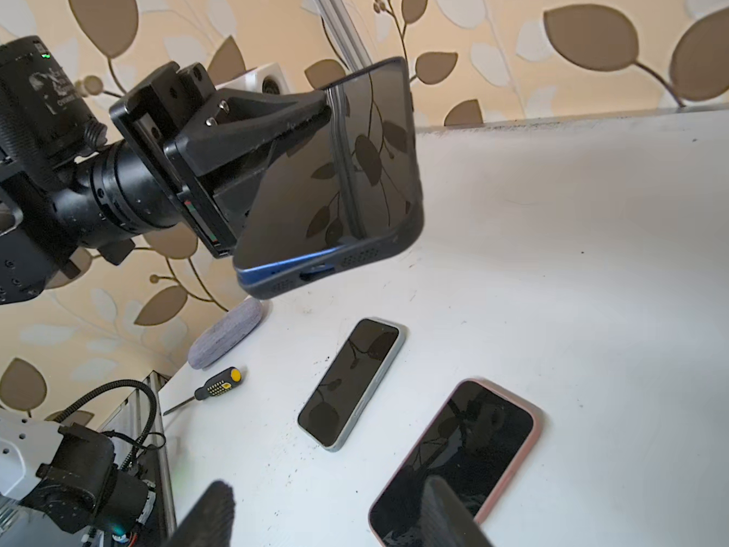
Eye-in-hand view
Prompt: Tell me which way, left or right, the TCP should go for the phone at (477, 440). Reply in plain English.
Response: Pretty sure it's right.

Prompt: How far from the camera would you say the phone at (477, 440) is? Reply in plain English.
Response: Close to 29.5 centimeters.

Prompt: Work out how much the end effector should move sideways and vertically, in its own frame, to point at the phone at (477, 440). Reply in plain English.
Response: Move the gripper 12.5 centimeters right and 14.6 centimeters down.

